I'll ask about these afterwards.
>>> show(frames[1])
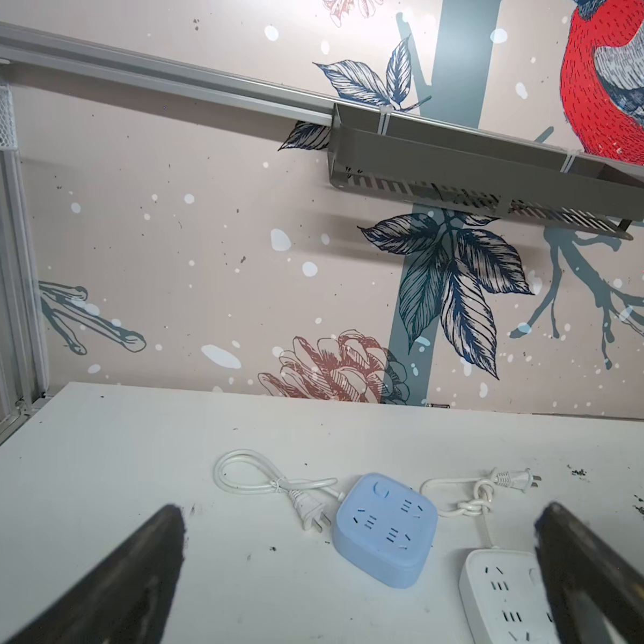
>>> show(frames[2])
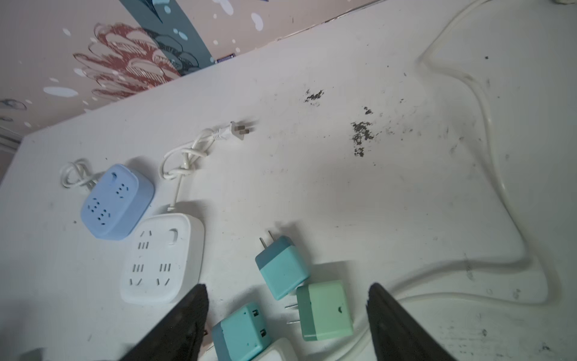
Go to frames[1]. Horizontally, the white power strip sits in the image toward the right.
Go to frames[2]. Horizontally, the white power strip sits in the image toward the left.
